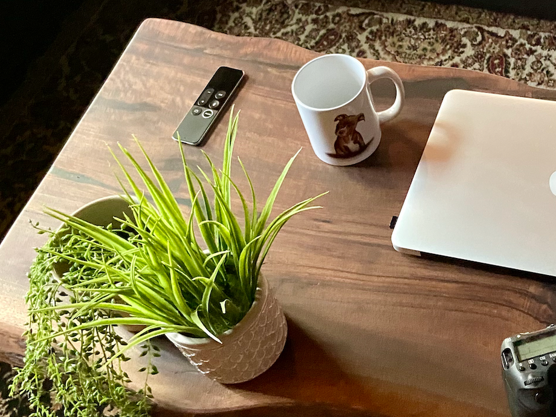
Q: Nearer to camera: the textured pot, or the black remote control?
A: the textured pot
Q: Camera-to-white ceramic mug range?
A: 94.1 cm
